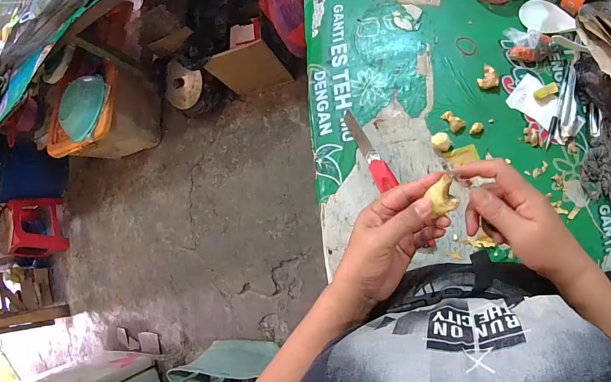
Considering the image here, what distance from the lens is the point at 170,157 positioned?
5.567 feet

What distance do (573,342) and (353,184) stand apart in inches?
15.51

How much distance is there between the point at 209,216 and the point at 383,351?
1.447 m

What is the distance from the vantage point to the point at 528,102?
0.463 meters

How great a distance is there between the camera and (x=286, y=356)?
0.370 meters

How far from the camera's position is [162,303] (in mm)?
1650

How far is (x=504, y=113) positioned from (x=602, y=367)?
0.412 meters

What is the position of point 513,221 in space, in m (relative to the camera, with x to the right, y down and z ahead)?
(0.186, 0.026, 0.290)

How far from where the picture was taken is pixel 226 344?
4.923 feet

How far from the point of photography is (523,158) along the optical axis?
45.9 centimetres

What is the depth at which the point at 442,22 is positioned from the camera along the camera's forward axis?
521 millimetres

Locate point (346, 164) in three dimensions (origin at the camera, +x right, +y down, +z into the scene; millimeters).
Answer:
(62, -41, 551)

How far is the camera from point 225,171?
1590 mm

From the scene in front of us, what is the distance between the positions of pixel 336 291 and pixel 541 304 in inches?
7.77

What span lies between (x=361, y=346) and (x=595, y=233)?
0.419 m

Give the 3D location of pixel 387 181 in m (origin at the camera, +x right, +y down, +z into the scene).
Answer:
(0.114, -0.014, 0.503)

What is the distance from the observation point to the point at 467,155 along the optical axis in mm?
490

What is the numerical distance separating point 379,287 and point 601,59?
0.404 m
